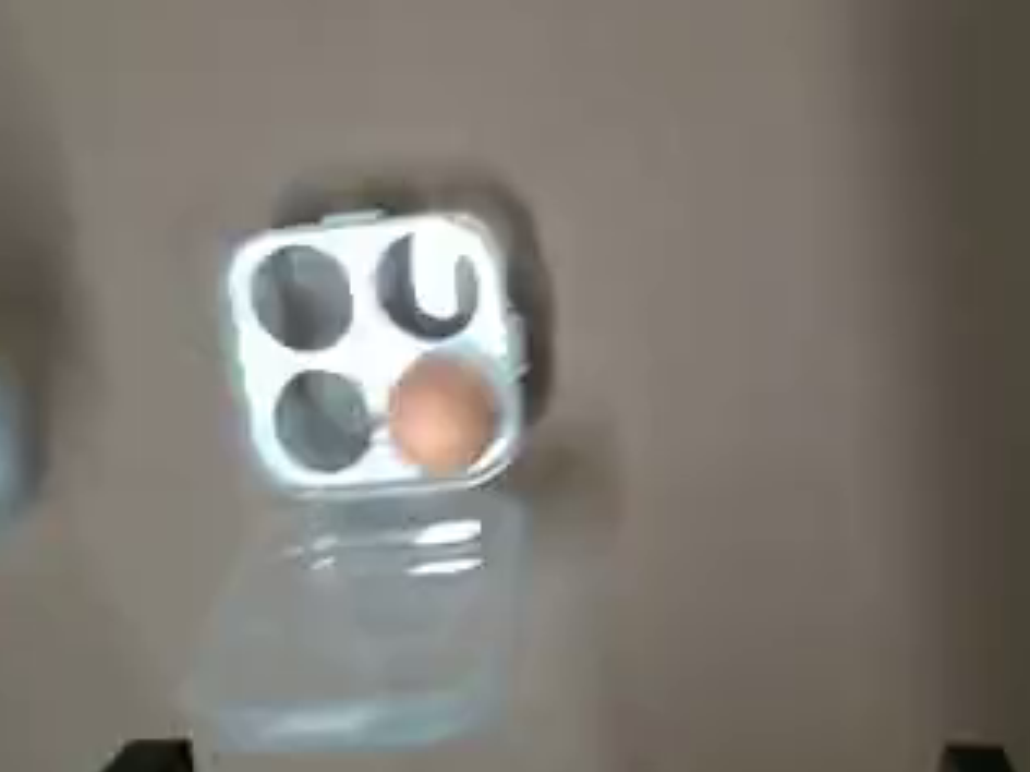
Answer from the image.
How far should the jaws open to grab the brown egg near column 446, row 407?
Approximately 38 mm.
